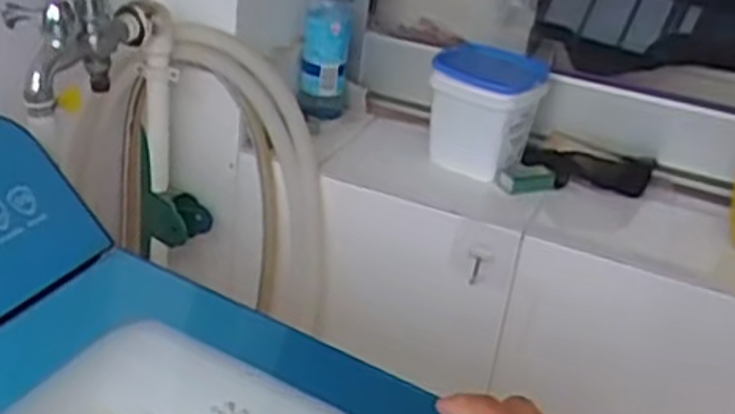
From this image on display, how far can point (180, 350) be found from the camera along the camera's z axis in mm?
559

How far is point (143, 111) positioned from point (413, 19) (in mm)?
344

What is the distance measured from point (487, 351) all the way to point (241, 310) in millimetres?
328

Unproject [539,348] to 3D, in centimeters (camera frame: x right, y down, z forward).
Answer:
(15.6, 12.8, 83.7)

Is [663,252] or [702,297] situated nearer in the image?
[702,297]

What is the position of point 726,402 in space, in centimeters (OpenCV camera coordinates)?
(30.6, 16.6, 79.8)

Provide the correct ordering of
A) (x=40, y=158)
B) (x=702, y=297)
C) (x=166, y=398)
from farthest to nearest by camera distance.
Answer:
(x=702, y=297), (x=40, y=158), (x=166, y=398)

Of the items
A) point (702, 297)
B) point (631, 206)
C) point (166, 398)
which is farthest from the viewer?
point (631, 206)

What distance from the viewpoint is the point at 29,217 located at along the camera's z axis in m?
0.595

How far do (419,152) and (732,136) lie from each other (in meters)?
0.297

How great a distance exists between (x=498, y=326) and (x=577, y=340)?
0.070 meters

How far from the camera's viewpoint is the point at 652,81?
0.876m

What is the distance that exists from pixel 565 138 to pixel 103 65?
17.95 inches

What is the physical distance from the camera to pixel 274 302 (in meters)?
0.927

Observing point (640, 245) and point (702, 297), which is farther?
point (640, 245)

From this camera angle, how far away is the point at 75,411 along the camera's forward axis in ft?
1.860

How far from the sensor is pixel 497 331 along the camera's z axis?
83.8cm

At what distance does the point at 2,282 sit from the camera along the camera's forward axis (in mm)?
557

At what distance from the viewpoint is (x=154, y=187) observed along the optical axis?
843mm

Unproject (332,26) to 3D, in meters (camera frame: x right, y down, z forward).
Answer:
(-0.034, -0.179, 0.889)

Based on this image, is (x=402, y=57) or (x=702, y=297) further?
(x=402, y=57)

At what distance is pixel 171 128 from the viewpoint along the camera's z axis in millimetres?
853

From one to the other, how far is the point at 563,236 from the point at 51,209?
0.508 metres
